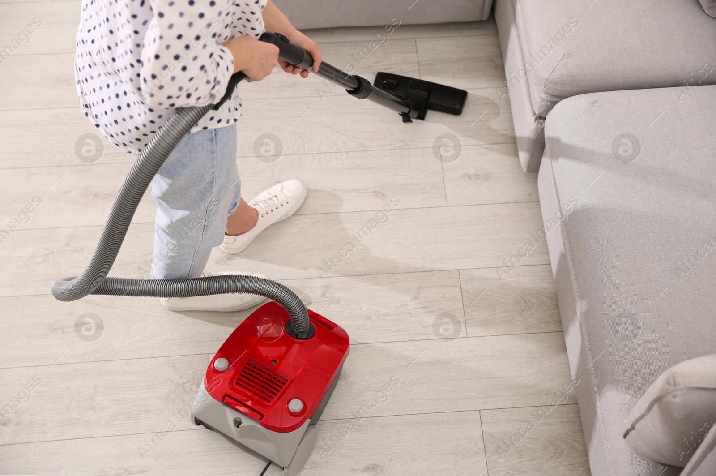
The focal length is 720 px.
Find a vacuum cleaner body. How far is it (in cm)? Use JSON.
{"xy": [272, 385], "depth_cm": 157.3}
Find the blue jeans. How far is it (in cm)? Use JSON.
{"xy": [195, 201], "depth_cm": 146.7}
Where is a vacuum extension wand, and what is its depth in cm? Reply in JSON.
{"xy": [342, 77], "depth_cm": 173.1}
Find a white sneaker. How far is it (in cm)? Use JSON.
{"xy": [216, 298], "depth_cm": 186.6}
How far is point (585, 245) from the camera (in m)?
1.587
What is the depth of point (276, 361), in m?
1.592
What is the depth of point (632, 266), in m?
1.530
